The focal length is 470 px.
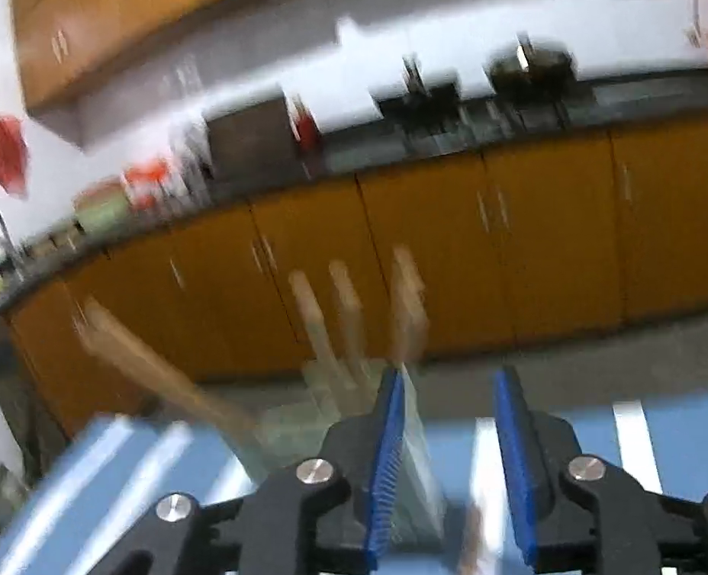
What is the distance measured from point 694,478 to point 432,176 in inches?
44.80

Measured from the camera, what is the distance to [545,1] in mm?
1441

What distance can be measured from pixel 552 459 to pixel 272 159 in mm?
1993

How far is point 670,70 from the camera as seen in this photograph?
1392 mm

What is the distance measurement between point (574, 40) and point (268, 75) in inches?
50.05

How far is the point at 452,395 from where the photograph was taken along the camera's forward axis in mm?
1459

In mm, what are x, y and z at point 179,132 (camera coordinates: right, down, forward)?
(-823, -684, 1964)

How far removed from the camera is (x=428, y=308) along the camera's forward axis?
4.940 ft

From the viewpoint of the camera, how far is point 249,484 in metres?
0.451

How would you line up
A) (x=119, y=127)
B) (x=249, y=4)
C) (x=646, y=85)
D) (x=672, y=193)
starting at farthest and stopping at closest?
1. (x=119, y=127)
2. (x=249, y=4)
3. (x=646, y=85)
4. (x=672, y=193)

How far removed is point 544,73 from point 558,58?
0.068m

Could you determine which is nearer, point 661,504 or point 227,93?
point 661,504

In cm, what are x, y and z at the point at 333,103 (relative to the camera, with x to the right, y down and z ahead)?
(-10.8, -75.4, 183.7)

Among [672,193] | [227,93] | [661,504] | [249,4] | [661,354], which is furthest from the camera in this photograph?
[227,93]

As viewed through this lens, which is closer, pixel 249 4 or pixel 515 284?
pixel 515 284

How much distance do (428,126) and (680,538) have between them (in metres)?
1.553

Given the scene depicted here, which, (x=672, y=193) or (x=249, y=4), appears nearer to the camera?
(x=672, y=193)

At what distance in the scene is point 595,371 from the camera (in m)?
1.308

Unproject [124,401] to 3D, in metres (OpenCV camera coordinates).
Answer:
(-0.965, 0.465, 1.737)

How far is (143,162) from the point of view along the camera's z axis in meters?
2.195

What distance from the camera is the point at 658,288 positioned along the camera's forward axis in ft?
4.188

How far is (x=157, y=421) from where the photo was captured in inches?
71.48

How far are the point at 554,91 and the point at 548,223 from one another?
46.6cm
